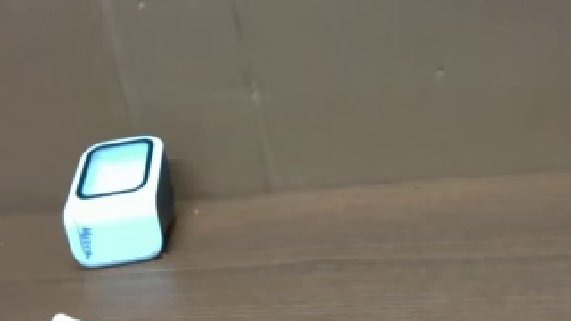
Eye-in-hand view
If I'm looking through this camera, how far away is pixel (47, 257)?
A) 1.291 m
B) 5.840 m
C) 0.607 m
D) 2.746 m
C)
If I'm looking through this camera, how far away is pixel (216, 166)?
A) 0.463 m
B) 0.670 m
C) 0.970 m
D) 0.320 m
B)
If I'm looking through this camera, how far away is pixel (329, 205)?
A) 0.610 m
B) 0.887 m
A)
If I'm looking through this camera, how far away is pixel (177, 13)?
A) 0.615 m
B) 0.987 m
A)
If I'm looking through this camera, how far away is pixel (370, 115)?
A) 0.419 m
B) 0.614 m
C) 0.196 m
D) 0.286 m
B)
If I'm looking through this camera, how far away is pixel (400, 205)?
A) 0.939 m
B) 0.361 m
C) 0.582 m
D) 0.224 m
C)
